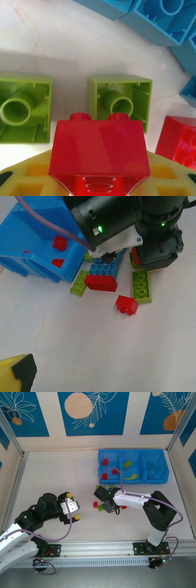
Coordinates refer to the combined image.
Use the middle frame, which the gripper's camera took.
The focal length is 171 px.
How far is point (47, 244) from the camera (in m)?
0.523
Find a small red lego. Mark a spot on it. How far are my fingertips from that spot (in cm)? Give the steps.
Where the fingertips would meet: at (118, 363), depth ≈ 9.4 cm
Small red lego: at (126, 304), depth ≈ 30.0 cm
Forward = object depth − fingertip depth = 30.0 − 9.4 = 20.6 cm
Right of the fingertips ≈ 1.9 cm
Down from the fingertips ≈ -2.6 cm
Total distance = √(forward² + right² + down²) = √(20.6² + 1.9² + (-2.6)²) = 20.9 cm
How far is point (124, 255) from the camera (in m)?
0.394
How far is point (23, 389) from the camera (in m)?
0.084
